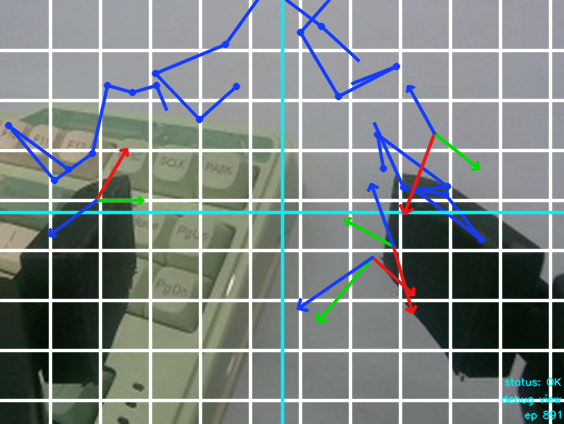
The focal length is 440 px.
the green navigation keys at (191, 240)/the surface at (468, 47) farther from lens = the surface at (468, 47)
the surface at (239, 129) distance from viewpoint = 17.9 centimeters
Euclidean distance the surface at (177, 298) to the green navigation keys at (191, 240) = 2.0 centimeters
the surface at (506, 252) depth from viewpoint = 7.6 centimeters
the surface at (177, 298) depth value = 13.5 centimeters
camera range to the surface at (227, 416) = 14.6 centimeters
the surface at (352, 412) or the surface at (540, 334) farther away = the surface at (352, 412)
